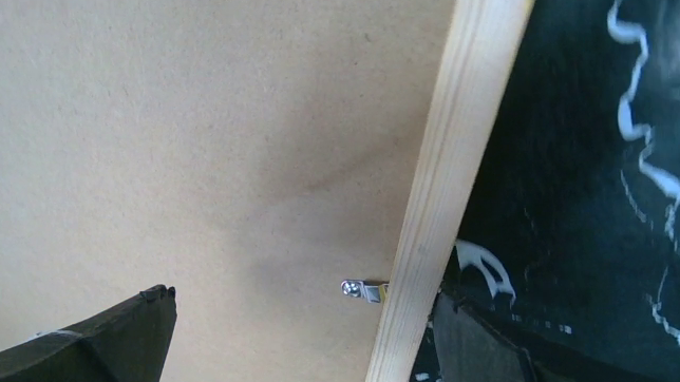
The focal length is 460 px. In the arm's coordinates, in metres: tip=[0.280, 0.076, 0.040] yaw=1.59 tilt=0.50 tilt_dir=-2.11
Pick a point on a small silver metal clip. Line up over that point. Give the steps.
Small silver metal clip: pixel (371, 290)
Spot straight below the gripper: (331, 252)
Offset right in the picture: about 0.017 m
Offset up in the picture: about -0.012 m
Picture right, in the arm's axes = (cos(yaw), sin(yaw)) = (cos(1.59), sin(1.59)) = (-0.019, 1.000)
Picture up, in the arm's axes = (-sin(yaw), cos(yaw)) = (-1.000, -0.019)
Move = offset right * picture right + offset up * picture up = 0.017 * (-0.019, 1.000) + (-0.012) * (-1.000, -0.019) = (0.012, 0.017) m
New position = tip + move = (0.280, 0.076) + (0.012, 0.017) = (0.292, 0.093) m
Distance to move = sqrt(0.012^2 + 0.017^2) = 0.021 m
Lined up before the move (within 0.02 m)? 0.021 >= 0.02, so no
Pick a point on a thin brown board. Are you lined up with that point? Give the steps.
Thin brown board: pixel (492, 7)
Spot straight below the gripper: (331, 252)
Offset right in the picture: about 0.041 m
Offset up in the picture: about 0.084 m
Picture right, in the arm's axes = (cos(yaw), sin(yaw)) = (cos(1.59), sin(1.59)) = (-0.019, 1.000)
Picture up, in the arm's axes = (-sin(yaw), cos(yaw)) = (-1.000, -0.019)
Move = offset right * picture right + offset up * picture up = 0.041 * (-0.019, 1.000) + 0.084 * (-1.000, -0.019) = (-0.085, 0.039) m
New position = tip + move = (0.280, 0.076) + (-0.085, 0.039) = (0.195, 0.115) m
Distance to move = sqrt((-0.085)^2 + 0.039^2) = 0.094 m
Lined up (within 0.02 m)? 0.094 >= 0.02, so no
